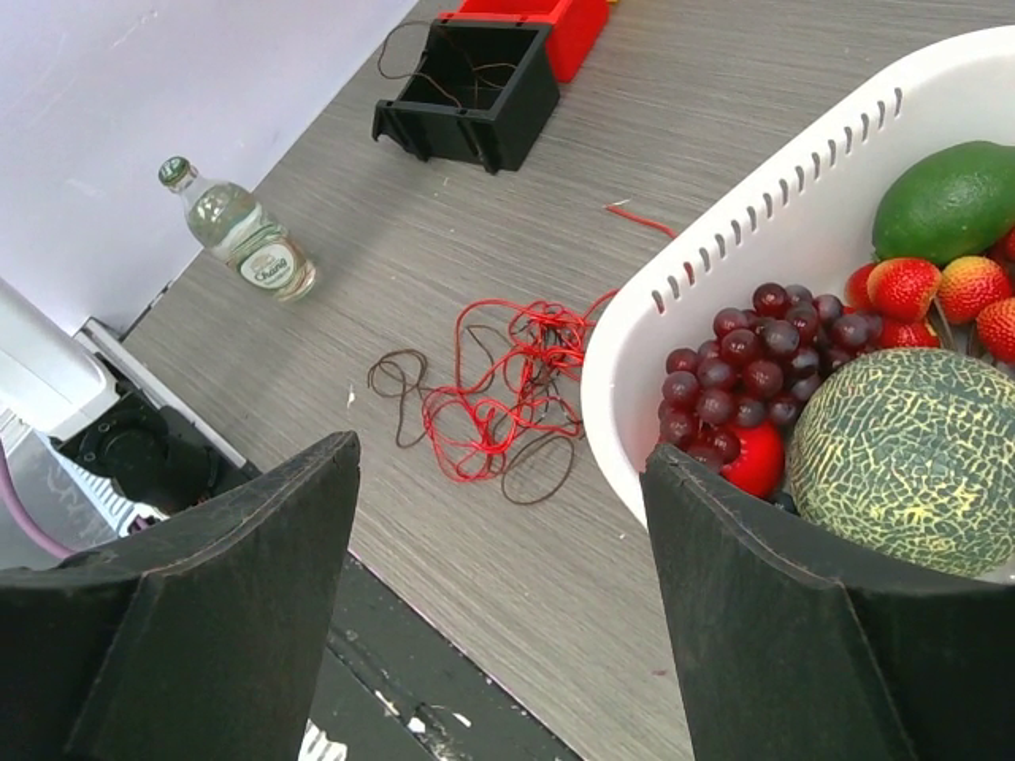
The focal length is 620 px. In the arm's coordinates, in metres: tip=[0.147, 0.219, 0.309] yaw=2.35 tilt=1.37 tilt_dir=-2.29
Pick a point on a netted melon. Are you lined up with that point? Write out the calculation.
Netted melon: at (904, 439)
Where the gripper would land if lowered vertically: (663, 608)
Gap right in the picture ≈ 0.130 m
Gap up in the picture ≈ 0.052 m
Picture right, in the arm's axes = (cos(yaw), sin(yaw)) = (cos(2.35), sin(2.35)) = (-0.703, 0.711)
Picture up, in the arm's axes = (-sin(yaw), cos(yaw)) = (-0.711, -0.703)
Move = gap right * picture right + gap up * picture up = 0.130 * (-0.703, 0.711) + 0.052 * (-0.711, -0.703) = (-0.128, 0.056) m
Target = tip + move = (0.147, 0.219) + (-0.128, 0.056) = (0.019, 0.275) m
Length of the move = sqrt((-0.128)^2 + 0.056^2) = 0.140 m
Lined up (within 0.02 m)? 0.140 >= 0.02, so no
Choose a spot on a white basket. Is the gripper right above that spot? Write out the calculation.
White basket: at (795, 222)
Where the gripper would land if lowered vertically: (663, 608)
Gap right in the picture ≈ 0.111 m
Gap up in the picture ≈ 0.195 m
Picture right, in the arm's axes = (cos(yaw), sin(yaw)) = (cos(2.35), sin(2.35)) = (-0.703, 0.711)
Picture up, in the arm's axes = (-sin(yaw), cos(yaw)) = (-0.711, -0.703)
Move = gap right * picture right + gap up * picture up = 0.111 * (-0.703, 0.711) + 0.195 * (-0.711, -0.703) = (-0.217, -0.058) m
Target = tip + move = (0.147, 0.219) + (-0.217, -0.058) = (-0.070, 0.161) m
Length of the move = sqrt((-0.217)^2 + (-0.058)^2) = 0.225 m
Lined up (within 0.02 m)? 0.225 >= 0.02, so no
